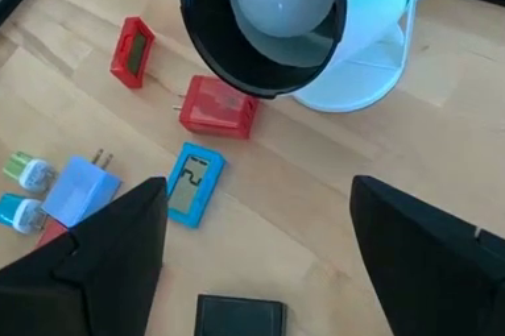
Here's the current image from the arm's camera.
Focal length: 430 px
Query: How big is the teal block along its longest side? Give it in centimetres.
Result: 6.5cm
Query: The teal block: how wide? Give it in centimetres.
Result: 3.9cm
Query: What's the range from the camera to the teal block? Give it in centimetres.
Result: 35.1cm
